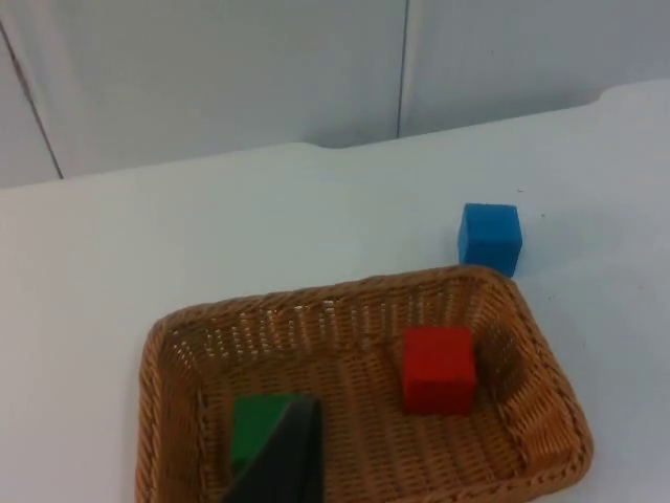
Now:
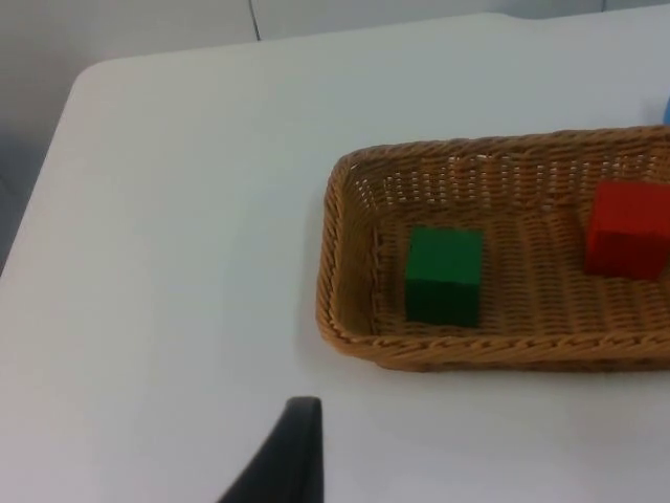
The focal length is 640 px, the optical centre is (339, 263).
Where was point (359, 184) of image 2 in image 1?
[177, 348]
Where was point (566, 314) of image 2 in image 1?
[392, 462]
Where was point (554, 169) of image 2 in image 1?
[366, 312]
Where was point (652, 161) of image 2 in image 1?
[450, 298]
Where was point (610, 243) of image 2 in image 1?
[422, 390]
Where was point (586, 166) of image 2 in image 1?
[394, 307]
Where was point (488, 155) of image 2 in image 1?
[304, 306]
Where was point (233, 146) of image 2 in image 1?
[38, 303]
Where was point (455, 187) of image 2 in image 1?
[277, 337]
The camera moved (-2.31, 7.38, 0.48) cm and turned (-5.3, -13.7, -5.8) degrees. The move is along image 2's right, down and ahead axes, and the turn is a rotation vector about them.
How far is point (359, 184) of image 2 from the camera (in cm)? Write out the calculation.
Match in image 1: (177, 348)
Lens distortion: small
Without the rotation = (177, 348) rotated by (5.3, 13.7, 5.8) degrees = (329, 278)
Parallax in y = 278 − 184 = 94 px
Pixels from centre = 278 − 263 = 15 px
Depth = (focal length × move down − pixels from centre × move ahead) / parallax = (640 × 7.38 − 15 × 0.48) / 94 = (4723.2 − 7.2) / 94 = 4716 / 94 = 50.2 cm
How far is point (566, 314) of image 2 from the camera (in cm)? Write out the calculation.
Match in image 1: (392, 462)
Lens distortion: small
Without the rotation = (392, 462) rotated by (5.3, 13.7, 5.8) degrees = (530, 418)
Parallax in y = 418 − 314 = 104 px
Pixels from centre = 418 − 263 = 155 px
Depth = (focal length × move down − pixels from centre × move ahead) / parallax = (640 × 7.38 − 155 × 0.48) / 104 = (4723.2 − 74.4) / 104 = 4648.8 / 104 = 44.7 cm
